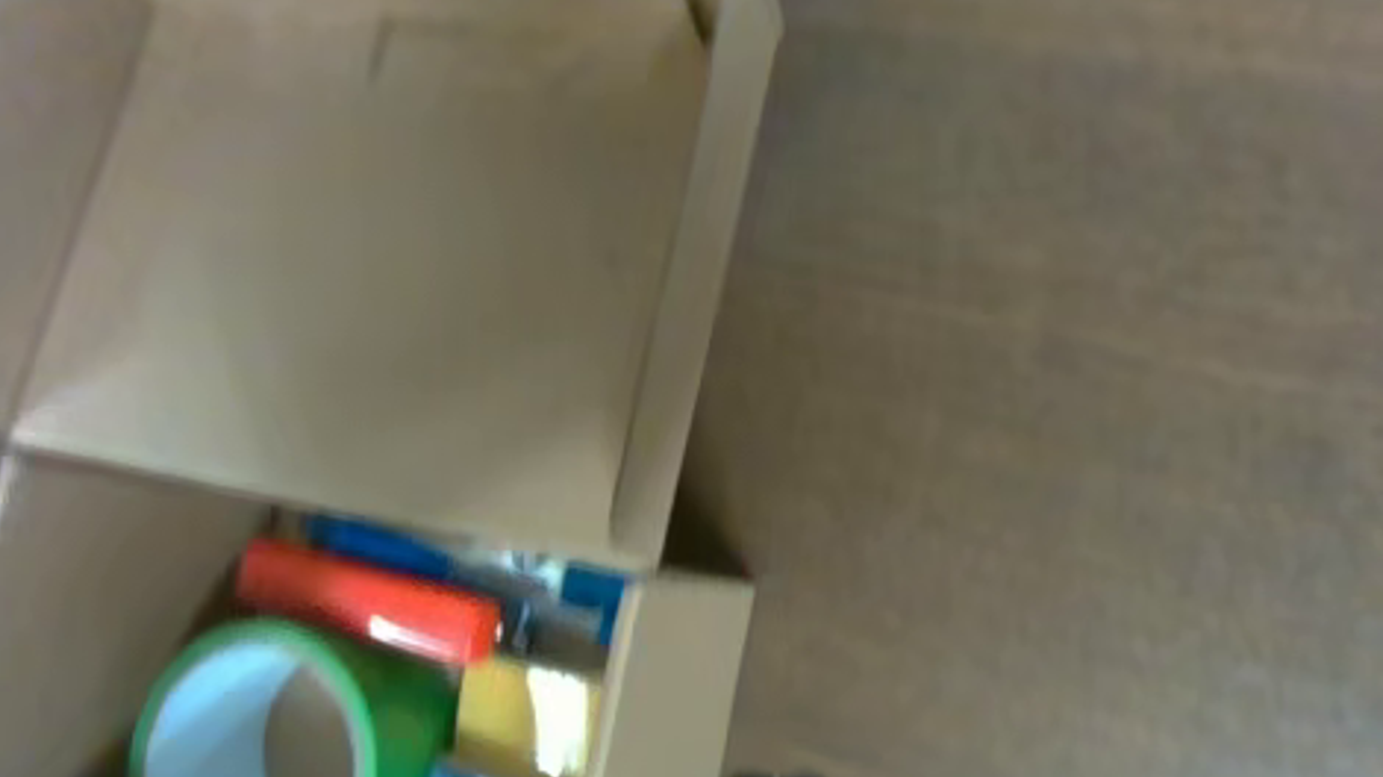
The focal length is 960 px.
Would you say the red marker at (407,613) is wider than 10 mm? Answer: Yep
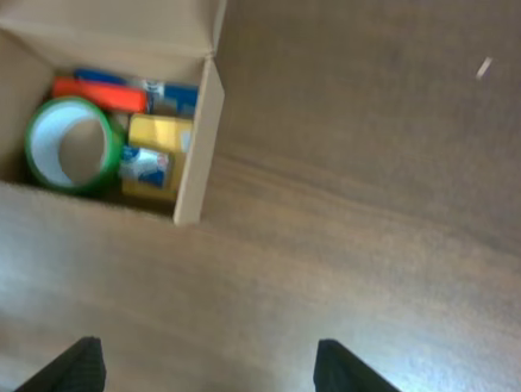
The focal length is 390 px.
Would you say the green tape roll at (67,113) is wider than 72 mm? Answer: Yep
